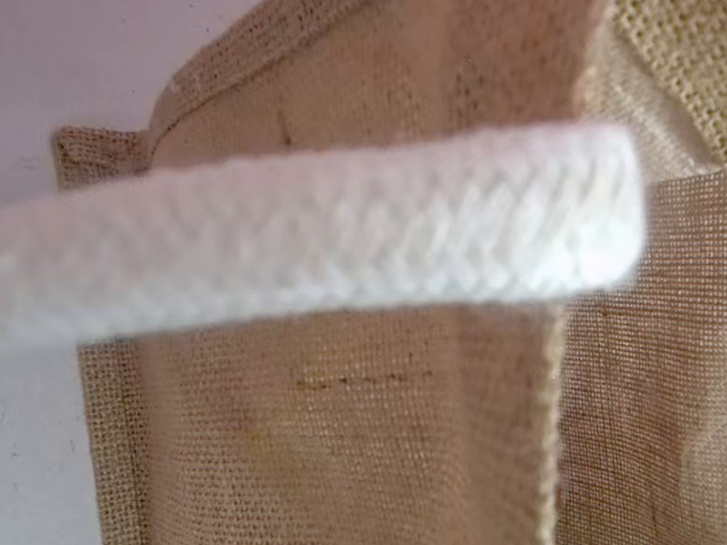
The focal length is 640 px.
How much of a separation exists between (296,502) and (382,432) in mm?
44

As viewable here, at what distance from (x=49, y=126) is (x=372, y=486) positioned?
18.0cm

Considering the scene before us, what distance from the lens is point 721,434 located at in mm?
200

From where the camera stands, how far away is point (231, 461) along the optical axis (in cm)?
19.4

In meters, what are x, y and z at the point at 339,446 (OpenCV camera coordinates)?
(-0.005, 0.038, 0.150)

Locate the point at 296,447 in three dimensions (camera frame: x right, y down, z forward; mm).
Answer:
(-15, 41, 164)

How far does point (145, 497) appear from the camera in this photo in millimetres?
249

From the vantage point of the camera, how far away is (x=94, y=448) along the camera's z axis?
25.4cm

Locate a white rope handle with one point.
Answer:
(203, 234)

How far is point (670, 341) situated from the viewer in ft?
0.695

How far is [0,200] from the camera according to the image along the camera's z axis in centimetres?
24.9

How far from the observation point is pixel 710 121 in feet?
0.370

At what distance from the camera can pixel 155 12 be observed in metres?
0.284

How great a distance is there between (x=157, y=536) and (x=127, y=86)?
15.4 cm

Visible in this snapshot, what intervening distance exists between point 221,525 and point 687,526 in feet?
0.547
